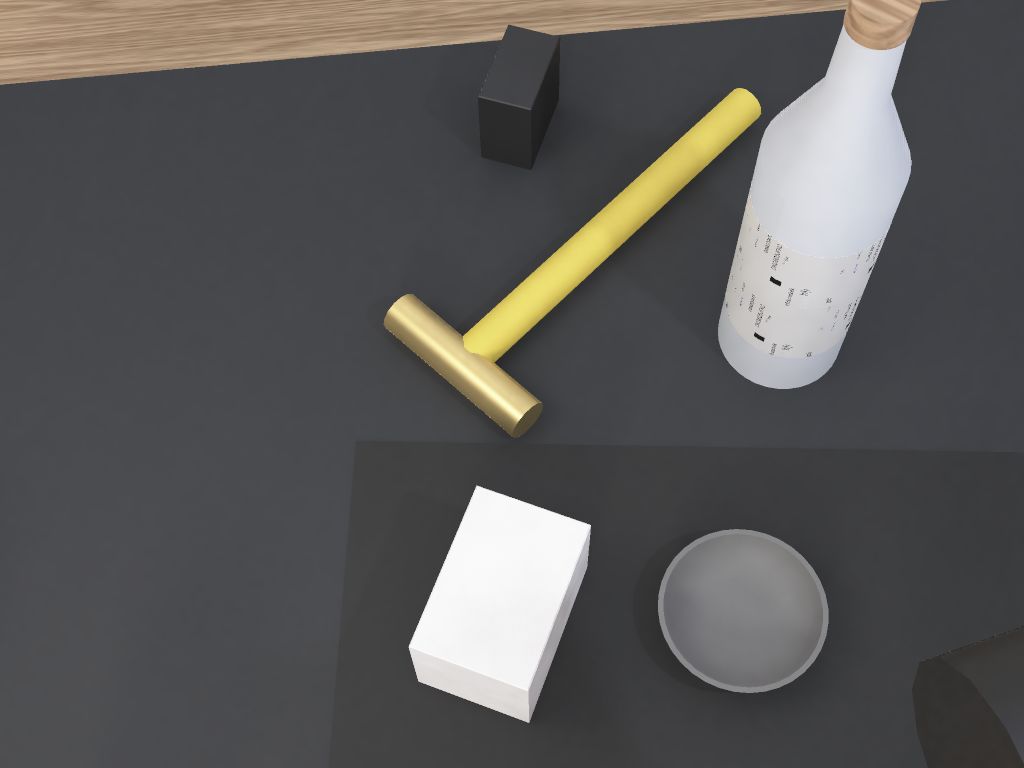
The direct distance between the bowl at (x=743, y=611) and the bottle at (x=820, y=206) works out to 23.8 centimetres.
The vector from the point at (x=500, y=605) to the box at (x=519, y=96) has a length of 33.4 centimetres.
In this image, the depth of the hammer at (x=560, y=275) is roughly 86.6 centimetres.
